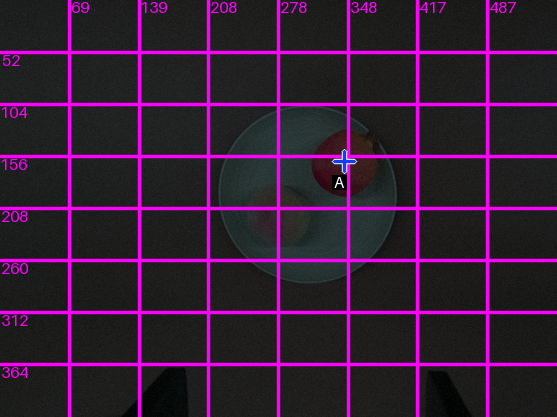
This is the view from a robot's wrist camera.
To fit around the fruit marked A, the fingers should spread 8 centimetres.
